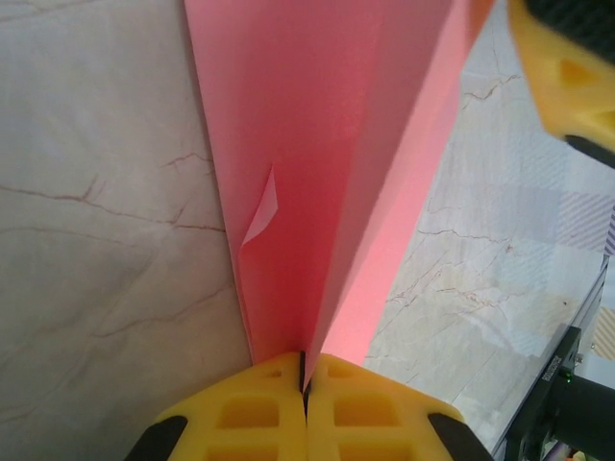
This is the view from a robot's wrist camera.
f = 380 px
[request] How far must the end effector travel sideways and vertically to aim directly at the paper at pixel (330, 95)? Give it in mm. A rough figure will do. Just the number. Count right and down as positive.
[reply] (6, -63)
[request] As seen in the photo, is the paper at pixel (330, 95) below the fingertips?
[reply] no
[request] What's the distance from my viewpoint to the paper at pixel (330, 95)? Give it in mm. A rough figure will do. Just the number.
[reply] 86
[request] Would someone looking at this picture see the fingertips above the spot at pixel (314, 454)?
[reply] yes
